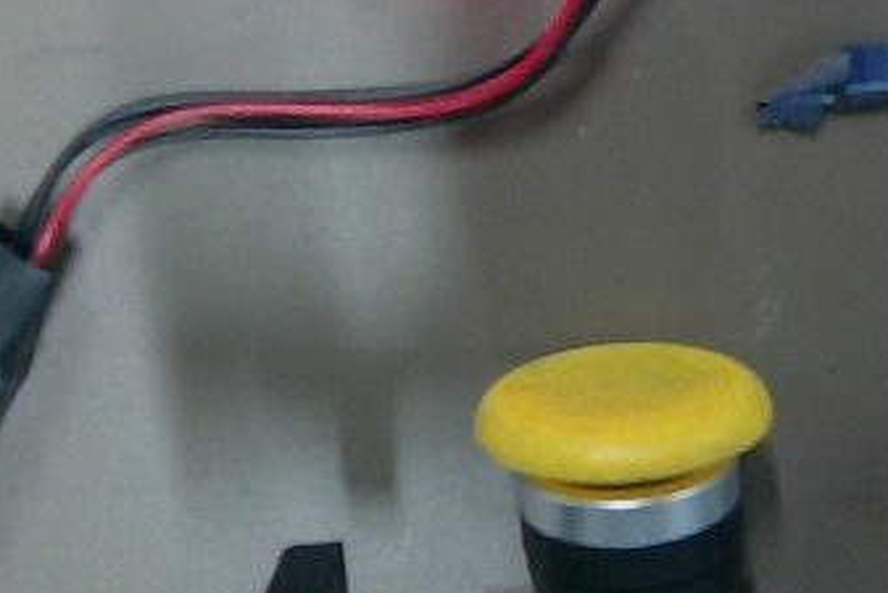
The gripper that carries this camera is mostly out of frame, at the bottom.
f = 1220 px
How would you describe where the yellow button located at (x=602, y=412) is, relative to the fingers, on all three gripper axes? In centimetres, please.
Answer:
left: 0.6 / up: 2.5 / back: 0.5
